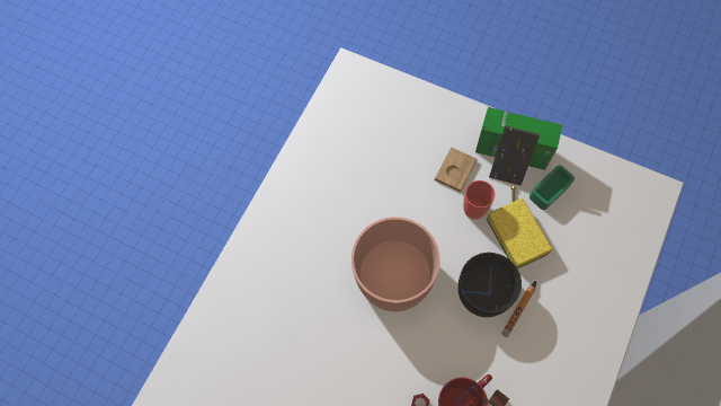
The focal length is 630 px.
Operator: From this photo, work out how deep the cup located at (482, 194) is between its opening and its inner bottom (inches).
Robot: 3 in
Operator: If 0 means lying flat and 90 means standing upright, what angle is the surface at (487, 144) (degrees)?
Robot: 90°
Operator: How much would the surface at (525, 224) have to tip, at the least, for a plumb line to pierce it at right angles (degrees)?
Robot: 0°
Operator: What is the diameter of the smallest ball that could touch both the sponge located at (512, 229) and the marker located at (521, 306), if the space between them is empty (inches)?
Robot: 1 in
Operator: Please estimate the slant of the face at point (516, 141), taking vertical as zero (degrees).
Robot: 23°
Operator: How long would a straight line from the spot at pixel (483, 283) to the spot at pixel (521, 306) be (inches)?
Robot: 3 in
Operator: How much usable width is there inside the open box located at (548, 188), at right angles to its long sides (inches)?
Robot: 1 in
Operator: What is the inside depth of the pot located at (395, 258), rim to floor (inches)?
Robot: 4 in
